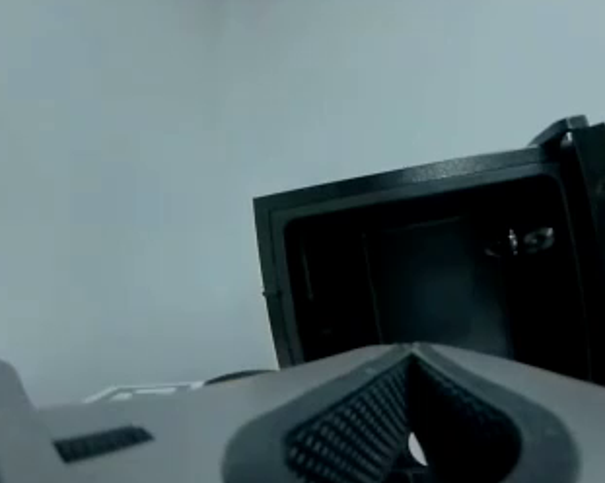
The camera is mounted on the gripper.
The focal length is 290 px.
In the actual world, the spot at (x=454, y=228) is how far from the spot at (x=366, y=117)? Measure in cm.
Answer:
53.1
How far does the camera sit from the spot at (x=600, y=203)? Measure in cm.
Answer:
16.8
The spot at (x=183, y=53) — depth? Measure in cm.
Answer:
107.7
please estimate depth for the spot at (x=249, y=71)
Measure in cm.
Answer:
111.6
Please report how much more distance separates the camera from the spot at (x=351, y=78) than from the spot at (x=430, y=238). Measure in cm.
Answer:
35.4
